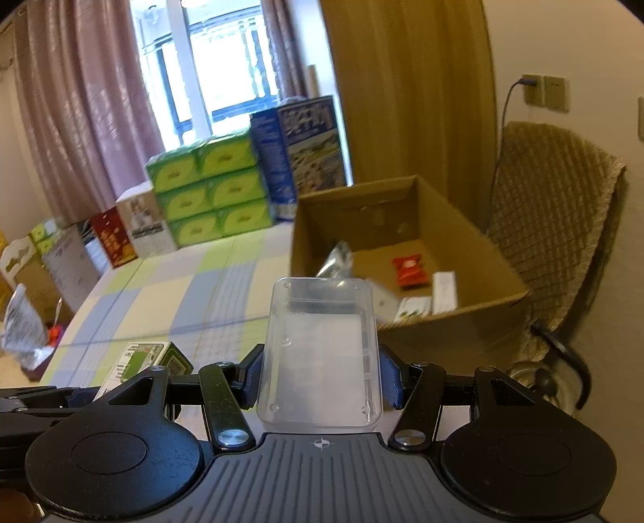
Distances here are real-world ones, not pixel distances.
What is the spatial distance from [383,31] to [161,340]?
2.878 feet

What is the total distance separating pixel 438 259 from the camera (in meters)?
0.468

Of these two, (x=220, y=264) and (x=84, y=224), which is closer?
(x=220, y=264)

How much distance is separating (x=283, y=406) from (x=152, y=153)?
1732 millimetres

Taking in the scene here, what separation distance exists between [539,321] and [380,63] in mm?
703

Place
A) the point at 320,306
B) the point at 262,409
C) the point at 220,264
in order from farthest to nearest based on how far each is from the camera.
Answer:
the point at 220,264 > the point at 320,306 > the point at 262,409

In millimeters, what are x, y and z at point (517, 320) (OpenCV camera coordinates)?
(176, 36, 229)

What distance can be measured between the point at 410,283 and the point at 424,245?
0.128 m

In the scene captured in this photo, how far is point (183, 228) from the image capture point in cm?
70.3

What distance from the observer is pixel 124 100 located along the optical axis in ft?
3.800

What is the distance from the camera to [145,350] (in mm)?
188

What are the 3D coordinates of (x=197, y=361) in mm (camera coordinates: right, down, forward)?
(-182, 121, 410)

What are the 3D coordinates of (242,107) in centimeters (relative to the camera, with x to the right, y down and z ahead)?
(-82.2, -180.4, 272.4)

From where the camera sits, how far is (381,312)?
1.212 feet

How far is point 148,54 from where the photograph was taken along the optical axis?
2.076 meters

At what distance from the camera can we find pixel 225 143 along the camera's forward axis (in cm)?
58.8

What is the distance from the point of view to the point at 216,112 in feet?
8.853

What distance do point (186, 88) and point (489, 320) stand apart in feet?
6.093

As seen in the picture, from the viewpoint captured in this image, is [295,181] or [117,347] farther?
[295,181]

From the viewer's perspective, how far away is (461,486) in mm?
40

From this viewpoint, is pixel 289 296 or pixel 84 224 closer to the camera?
pixel 289 296

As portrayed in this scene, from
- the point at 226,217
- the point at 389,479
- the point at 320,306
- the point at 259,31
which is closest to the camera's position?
the point at 389,479
